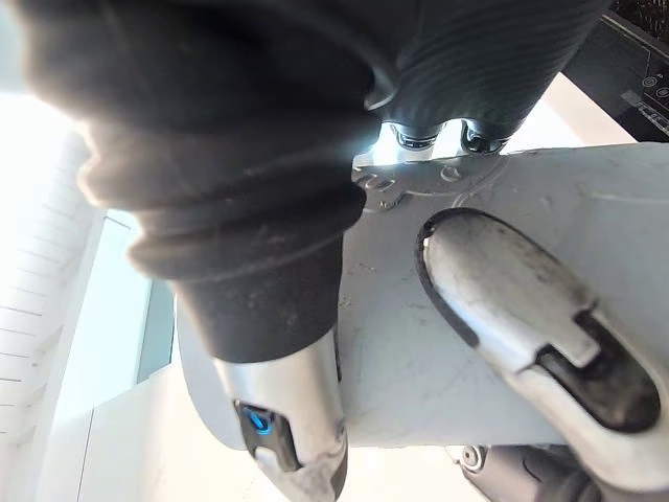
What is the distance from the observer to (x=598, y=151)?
3.36 inches

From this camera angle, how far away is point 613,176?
8.2cm

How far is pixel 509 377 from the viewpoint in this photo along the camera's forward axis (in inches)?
2.86

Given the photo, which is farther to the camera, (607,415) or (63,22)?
(607,415)

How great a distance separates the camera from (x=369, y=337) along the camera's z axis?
0.08m

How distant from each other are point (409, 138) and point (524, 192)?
0.134 ft

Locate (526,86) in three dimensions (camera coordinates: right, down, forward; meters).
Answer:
(0.049, -0.044, 0.078)

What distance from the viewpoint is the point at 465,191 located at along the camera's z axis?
0.273 feet

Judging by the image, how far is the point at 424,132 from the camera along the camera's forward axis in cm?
9.8

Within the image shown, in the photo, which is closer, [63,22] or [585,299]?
[63,22]

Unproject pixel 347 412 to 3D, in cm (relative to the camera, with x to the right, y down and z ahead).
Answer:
(0.5, 3.8, 8.1)

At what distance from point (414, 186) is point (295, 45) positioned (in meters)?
0.05

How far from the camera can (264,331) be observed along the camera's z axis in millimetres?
65

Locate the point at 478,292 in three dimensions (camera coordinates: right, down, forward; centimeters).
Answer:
(3.4, 0.7, 7.1)

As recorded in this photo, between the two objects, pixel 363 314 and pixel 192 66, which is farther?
pixel 363 314

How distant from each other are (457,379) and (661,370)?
41 millimetres

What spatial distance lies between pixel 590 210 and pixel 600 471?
60mm

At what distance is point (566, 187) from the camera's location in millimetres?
82

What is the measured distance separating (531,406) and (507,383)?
0.01 meters

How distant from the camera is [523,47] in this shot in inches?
2.59

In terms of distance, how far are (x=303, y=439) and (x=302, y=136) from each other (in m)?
0.06
